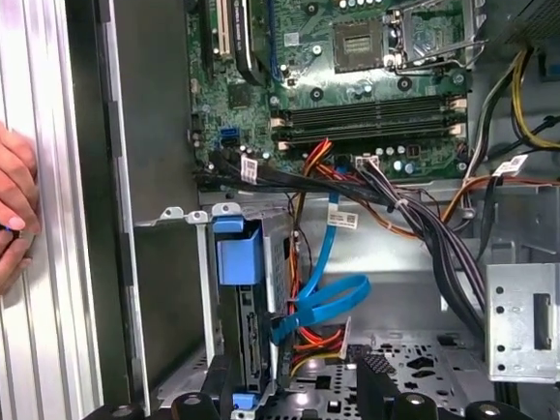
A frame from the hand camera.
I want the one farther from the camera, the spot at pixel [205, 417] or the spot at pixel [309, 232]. The spot at pixel [309, 232]
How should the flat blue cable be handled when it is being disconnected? Pull gently by its connector.
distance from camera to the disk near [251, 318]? 22.6 cm
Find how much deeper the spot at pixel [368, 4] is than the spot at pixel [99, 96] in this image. 11.7 cm
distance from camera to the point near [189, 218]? 22.4 cm
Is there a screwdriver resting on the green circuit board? No, there is no screwdriver resting on the green circuit board.
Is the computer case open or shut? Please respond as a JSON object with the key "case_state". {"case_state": "open"}
